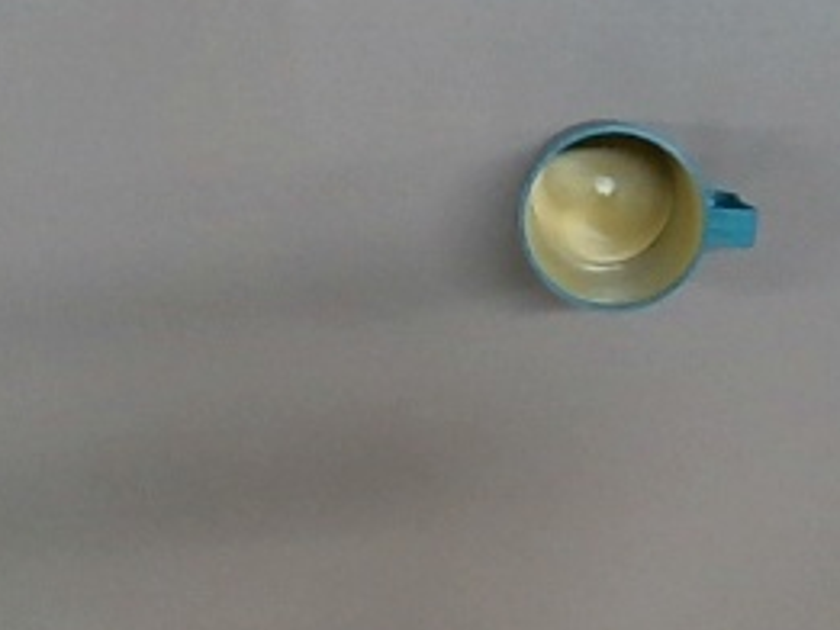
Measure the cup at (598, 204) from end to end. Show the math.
Real size ≈ 9.6 cm
Edges: (538, 155), (687, 278)
Apparent size = √((687 − 538)² + (278 − 155)²) = 193 px
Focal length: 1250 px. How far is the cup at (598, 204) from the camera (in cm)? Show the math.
Distance from the camera = focal length × real size / apparent size = 1250 × 9.6 / 193 = 62.2 cm
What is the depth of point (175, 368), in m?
0.663
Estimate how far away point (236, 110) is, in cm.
63.3
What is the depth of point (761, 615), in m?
0.679
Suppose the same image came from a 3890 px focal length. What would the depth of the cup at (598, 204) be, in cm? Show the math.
Distance from the camera = focal length × real size / apparent size = 3890 × 9.6 / 193 = 193.5 cm
